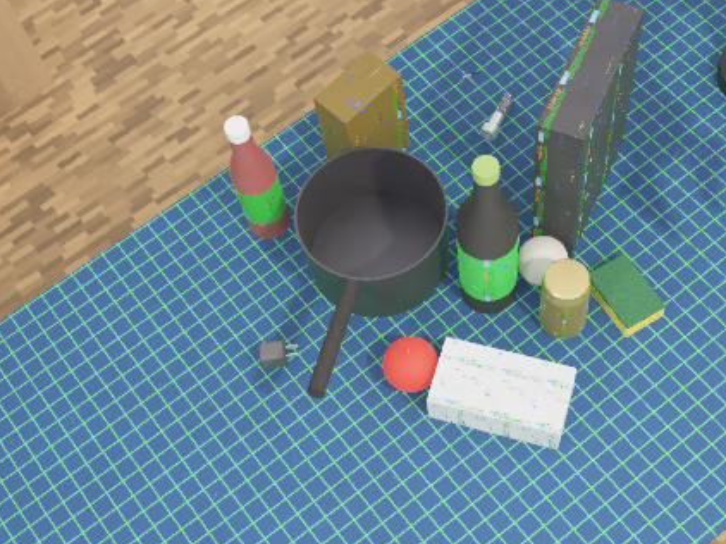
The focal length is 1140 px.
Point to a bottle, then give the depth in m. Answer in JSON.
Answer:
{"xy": [487, 241], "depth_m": 1.353}

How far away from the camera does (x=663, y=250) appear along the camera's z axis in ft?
5.040

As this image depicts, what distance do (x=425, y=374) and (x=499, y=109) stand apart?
43.6cm

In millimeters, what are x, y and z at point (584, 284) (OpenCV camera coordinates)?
(270, 16, 1392)

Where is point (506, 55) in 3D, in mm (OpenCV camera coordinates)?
(214, -322, 1714)

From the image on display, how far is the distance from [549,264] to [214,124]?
4.522 ft

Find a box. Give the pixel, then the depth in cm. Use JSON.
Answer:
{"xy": [584, 121], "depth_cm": 130.7}

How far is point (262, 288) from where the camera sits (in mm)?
1576

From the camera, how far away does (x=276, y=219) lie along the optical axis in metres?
1.575

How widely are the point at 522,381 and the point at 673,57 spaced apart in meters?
0.585

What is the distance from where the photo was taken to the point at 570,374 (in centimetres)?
140.5

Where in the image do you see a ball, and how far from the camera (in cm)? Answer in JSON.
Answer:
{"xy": [539, 257], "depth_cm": 148.0}

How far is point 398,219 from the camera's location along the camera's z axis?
159.9 cm

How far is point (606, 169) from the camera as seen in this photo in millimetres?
1562

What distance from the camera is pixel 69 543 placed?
1.436 metres

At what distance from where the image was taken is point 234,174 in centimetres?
148.7
